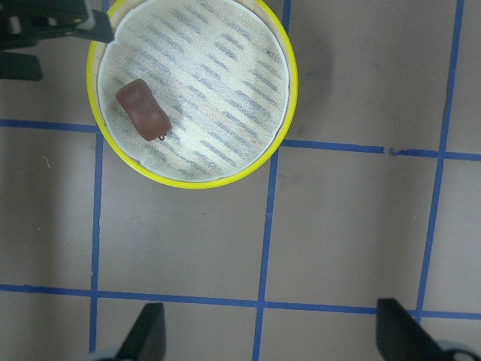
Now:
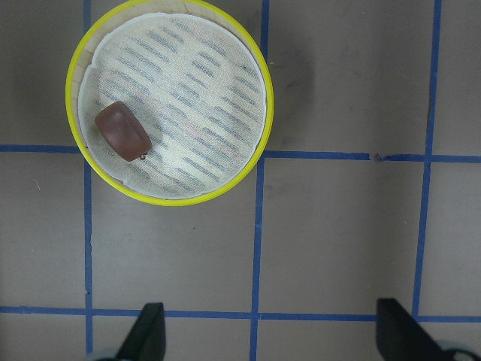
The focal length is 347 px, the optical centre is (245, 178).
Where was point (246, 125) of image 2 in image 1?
[266, 110]
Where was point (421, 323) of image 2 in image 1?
[424, 319]
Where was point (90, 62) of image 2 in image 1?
[112, 38]
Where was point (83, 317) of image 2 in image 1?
[88, 298]
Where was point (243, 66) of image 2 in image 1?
[267, 50]
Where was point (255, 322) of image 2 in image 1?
[261, 310]
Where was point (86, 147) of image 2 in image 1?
[105, 125]
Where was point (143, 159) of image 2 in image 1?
[161, 139]
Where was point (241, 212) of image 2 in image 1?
[253, 200]
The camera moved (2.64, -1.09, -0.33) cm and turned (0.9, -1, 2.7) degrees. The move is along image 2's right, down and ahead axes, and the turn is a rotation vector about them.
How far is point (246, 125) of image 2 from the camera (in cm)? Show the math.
Match in image 1: (266, 110)
Lens distortion: small
Corrected for the turn = (266, 110) rotated by (-0.9, 1, -2.7) degrees = (269, 115)
Shift in x = 269 − 246 = 23 px
Pixels from centre = 269 − 245 = 24 px
Depth = (focal length × move right − pixels from centre × move ahead) ÷ shift = (347 × 2.64 − 24 × (-0.33)) ÷ 23 = (916.08 − (-7.92)) ÷ 23 = 924 ÷ 23 = 40.2 cm
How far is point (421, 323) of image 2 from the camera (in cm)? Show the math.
Match in image 1: (424, 319)
Lens distortion: small
Corrected for the turn = (424, 319) rotated by (-0.9, 1, -2.7) degrees = (440, 318)
Shift in x = 440 − 421 = 19 px
Pixels from centre = 440 − 245 = 195 px
Depth = (focal length × move right − pixels from centre × move ahead) ÷ shift = (347 × 2.64 − 195 × (-0.33)) ÷ 19 = (916.08 − (-64.35)) ÷ 19 = 980.43 ÷ 19 = 51.6 cm
